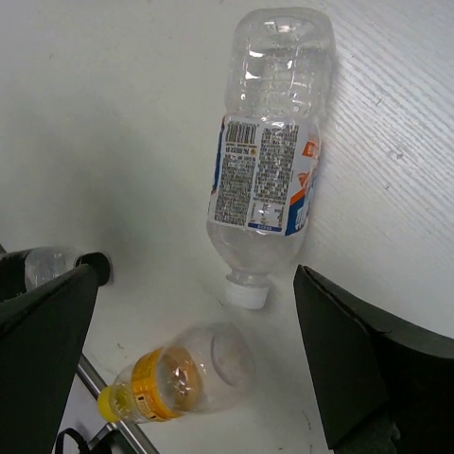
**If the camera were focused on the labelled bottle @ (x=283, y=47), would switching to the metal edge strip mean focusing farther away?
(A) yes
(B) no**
A

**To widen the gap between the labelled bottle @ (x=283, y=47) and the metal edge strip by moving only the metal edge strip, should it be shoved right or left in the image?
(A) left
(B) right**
A

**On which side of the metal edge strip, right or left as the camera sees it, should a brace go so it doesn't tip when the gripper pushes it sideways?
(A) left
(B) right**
A

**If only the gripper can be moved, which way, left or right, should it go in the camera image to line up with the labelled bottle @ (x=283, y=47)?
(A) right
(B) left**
A

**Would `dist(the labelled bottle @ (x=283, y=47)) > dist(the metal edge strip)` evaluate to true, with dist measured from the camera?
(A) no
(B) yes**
A

